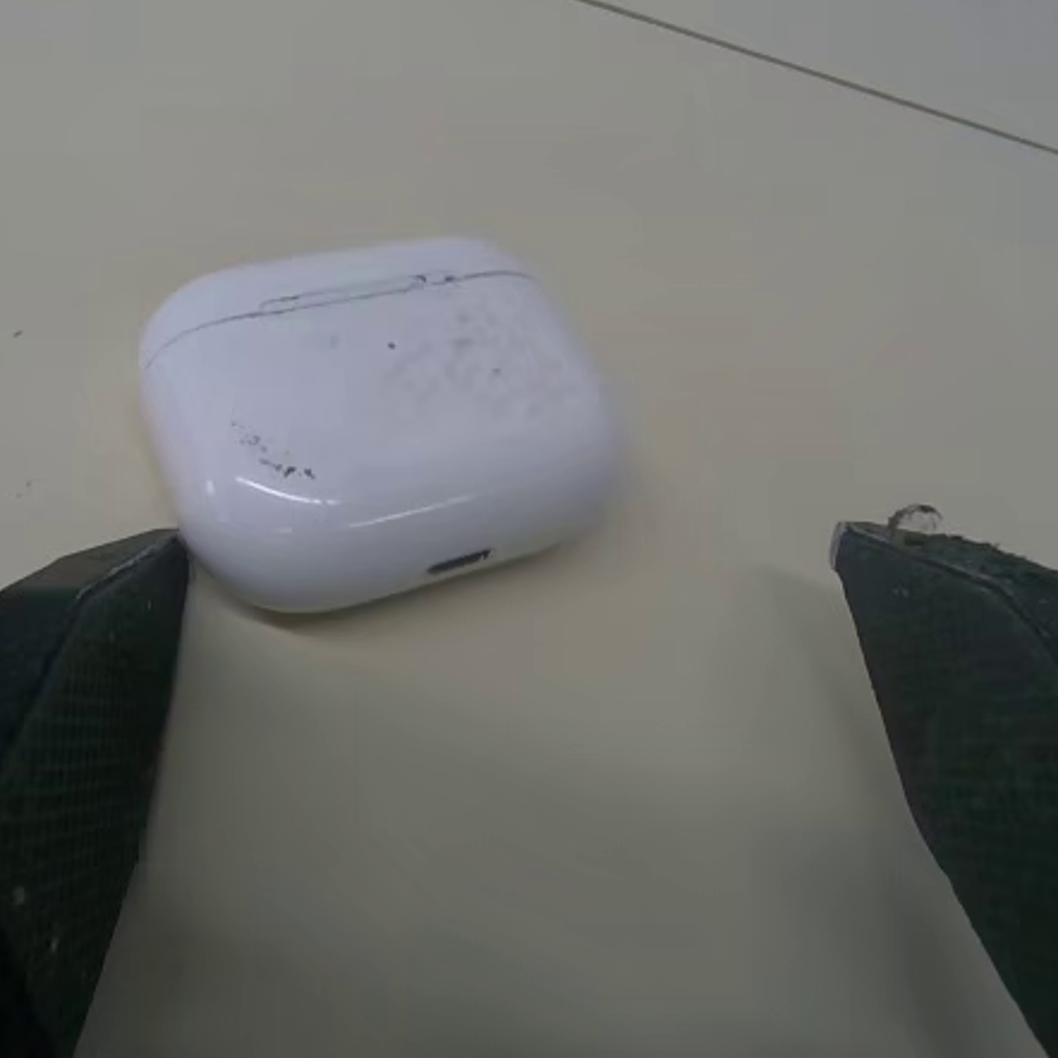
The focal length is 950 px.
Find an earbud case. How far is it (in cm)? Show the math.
Position in the image: (379, 420)
Edge pixels: (164, 475), (582, 352)
Size in pixels = √((582 - 164)² + (475 - 352)²) = 436 px
Real size ≈ 4.8 cm
Distance from the camera = focal length × real size / size in pixels = 950 × 4.8 / 436 = 10.5 cm
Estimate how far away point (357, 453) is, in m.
0.096
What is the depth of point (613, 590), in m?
0.111
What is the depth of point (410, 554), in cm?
9.6
